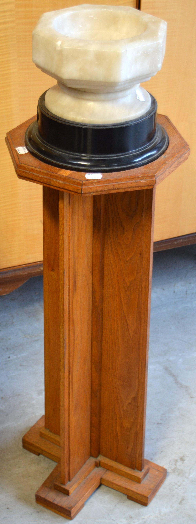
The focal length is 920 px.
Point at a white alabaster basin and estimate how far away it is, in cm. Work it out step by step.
Location: (99, 46)
Opposite edges: (32, 45), (164, 48)
Span in pixels = √((164 − 32)² + (48 − 45)²) = 132 px
Real span ≈ 23.3 cm
Depth = focal length × real span ÷ span in pixels = 920 × 23.3 ÷ 132 = 162.4 cm
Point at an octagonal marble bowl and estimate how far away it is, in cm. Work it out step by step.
Location: (98, 88)
Opposite edges: (94, 170), (101, 6)
Span in pixels = √((101 − 94)² + (170 − 6)²) = 164 px
Real span ≈ 29.8 cm
Depth = focal length × real span ÷ span in pixels = 920 × 29.8 ÷ 164 = 167.2 cm
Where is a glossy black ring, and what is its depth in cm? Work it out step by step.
Location: (95, 142)
Opposite edges: (25, 140), (168, 143)
Span in pixels = √((168 − 25)² + (143 − 140)²) = 143 px
Real span ≈ 26.1 cm
Depth = focal length × real span ÷ span in pixels = 920 × 26.1 ÷ 143 = 167.9 cm
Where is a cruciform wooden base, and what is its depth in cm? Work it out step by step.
Location: (95, 327)
Opposite edges: (73, 515), (161, 116)
Span in pixels = √((161 − 73)² + (515 − 116)²) = 409 px
Real span ≈ 88.2 cm
Depth = focal length × real span ÷ span in pixels = 920 × 88.2 ÷ 409 = 198.4 cm
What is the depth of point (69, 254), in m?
1.813
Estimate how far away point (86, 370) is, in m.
2.026
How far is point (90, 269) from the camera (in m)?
1.938
